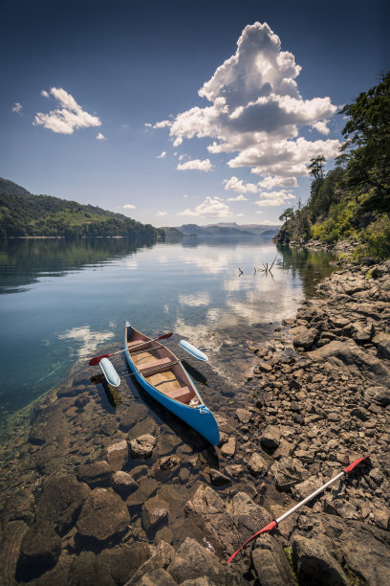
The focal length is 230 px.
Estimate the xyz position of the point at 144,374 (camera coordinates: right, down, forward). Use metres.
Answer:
(-2.87, 4.68, 13.21)

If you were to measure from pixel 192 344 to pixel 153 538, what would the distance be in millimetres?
12292

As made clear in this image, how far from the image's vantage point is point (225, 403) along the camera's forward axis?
1174cm

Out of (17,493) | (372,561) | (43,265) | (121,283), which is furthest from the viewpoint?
(43,265)

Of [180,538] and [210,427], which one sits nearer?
[180,538]

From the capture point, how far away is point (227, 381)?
1353 cm

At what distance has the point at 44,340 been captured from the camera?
66.7ft

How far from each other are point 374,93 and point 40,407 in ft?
138

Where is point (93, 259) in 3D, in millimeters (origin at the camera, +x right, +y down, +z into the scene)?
(-32709, -10596, 74188)

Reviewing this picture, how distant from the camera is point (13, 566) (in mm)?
6148

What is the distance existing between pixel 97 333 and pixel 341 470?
1982 centimetres

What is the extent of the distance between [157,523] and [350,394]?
936 centimetres

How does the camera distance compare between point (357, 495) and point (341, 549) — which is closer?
point (341, 549)

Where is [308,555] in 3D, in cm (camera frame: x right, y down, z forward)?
(222, 514, 453)

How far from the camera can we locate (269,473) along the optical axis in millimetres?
7926

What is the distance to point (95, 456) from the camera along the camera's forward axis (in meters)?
9.38

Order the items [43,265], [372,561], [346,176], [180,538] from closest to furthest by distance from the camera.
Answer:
[372,561] → [180,538] → [346,176] → [43,265]

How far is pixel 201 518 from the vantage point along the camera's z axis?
6.71m

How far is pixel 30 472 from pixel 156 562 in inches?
255

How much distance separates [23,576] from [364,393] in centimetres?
1328

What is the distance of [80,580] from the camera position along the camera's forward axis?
227 inches

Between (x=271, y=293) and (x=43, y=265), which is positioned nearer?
(x=271, y=293)

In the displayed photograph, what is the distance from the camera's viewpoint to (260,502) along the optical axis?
7.07m
